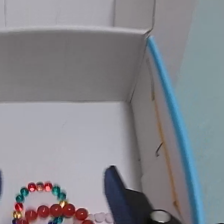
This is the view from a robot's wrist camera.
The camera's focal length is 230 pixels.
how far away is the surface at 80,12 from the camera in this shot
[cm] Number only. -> 41.6
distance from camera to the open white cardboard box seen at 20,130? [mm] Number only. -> 271
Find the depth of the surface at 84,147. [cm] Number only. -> 27.1
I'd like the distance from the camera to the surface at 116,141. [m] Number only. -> 0.283
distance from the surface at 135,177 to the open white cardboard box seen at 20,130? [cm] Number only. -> 15.5
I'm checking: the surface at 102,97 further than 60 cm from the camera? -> No.
